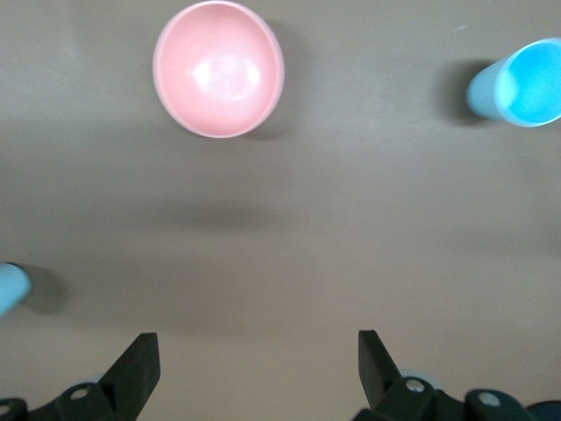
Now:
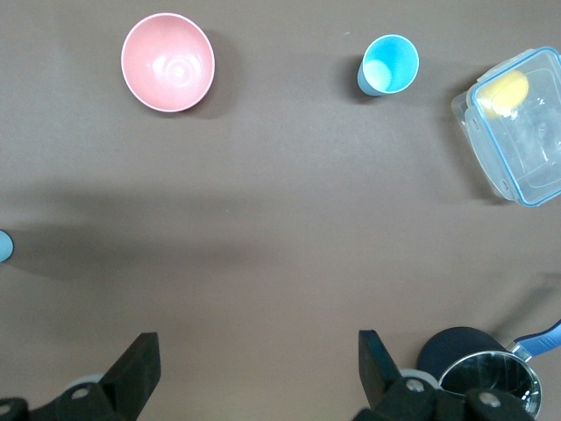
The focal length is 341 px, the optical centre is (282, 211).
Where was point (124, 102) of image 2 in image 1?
[156, 115]
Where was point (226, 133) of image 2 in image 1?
[287, 160]
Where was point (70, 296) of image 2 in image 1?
[97, 337]
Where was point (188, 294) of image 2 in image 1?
[231, 343]
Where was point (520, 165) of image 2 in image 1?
out of view
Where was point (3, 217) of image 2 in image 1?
[18, 249]
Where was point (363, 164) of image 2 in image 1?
[461, 204]
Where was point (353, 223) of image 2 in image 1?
[440, 274]
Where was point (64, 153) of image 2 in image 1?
[84, 177]
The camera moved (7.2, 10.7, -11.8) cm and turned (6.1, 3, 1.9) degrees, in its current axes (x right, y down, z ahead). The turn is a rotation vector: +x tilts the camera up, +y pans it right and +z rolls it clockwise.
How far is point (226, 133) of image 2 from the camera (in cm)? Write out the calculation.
In image 1: (287, 160)
Lens distortion: small
Without the rotation = (287, 160) rotated by (-6.1, -3, -1.9) degrees = (268, 197)
Disparity in y = 197 - 133 = 64 px
Pixels from centre = 197 - 211 = -14 px
Depth = (focal length * move down - pixels from centre * move ahead) / disparity = (341 * 10.7 - (-14) * (-11.8)) / 64 = (3648.7 - 165.2) / 64 = 3483.5 / 64 = 54.4 cm
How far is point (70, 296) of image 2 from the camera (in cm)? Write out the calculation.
In image 1: (97, 337)
Lens distortion: small
Without the rotation = (97, 337) rotated by (-6.1, -3, -1.9) degrees = (69, 392)
Disparity in y = 392 - 296 = 96 px
Pixels from centre = 392 - 211 = 181 px
Depth = (focal length * move down - pixels from centre * move ahead) / disparity = (341 * 10.7 - 181 * (-11.8)) / 96 = (3648.7 - (-2135.8)) / 96 = 5784.5 / 96 = 60.3 cm
